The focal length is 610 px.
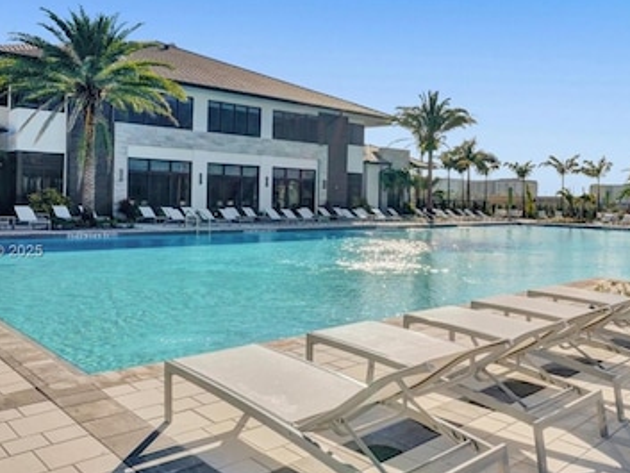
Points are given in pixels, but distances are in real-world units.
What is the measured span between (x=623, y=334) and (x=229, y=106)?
26511 millimetres

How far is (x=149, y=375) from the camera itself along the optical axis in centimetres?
518

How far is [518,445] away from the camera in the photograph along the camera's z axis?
3.75 m

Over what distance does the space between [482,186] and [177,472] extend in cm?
4757

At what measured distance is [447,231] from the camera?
29.5 metres

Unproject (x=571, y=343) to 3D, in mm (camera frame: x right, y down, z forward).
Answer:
(2226, 927, 5040)

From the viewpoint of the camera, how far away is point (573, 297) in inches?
247

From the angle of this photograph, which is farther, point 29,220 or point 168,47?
point 168,47

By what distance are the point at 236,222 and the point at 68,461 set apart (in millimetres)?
25034

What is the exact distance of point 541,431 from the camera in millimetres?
3340

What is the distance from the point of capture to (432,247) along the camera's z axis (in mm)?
21122

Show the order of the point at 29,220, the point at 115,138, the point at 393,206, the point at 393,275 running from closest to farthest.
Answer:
the point at 393,275
the point at 29,220
the point at 115,138
the point at 393,206

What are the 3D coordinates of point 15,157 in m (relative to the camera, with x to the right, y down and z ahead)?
(-11.03, -2.90, 24.28)

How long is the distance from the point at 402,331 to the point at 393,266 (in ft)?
35.8

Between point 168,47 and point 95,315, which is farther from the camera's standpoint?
point 168,47

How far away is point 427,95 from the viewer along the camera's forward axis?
3479cm

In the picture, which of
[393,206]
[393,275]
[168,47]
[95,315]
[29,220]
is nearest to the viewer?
[95,315]

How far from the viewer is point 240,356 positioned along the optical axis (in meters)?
4.08

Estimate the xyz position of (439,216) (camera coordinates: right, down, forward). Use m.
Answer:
(7.89, -1.23, 37.63)

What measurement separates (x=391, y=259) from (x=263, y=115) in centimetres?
1645

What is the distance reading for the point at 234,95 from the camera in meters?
29.6

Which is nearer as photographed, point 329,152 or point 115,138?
point 115,138

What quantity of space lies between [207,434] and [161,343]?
12.5ft
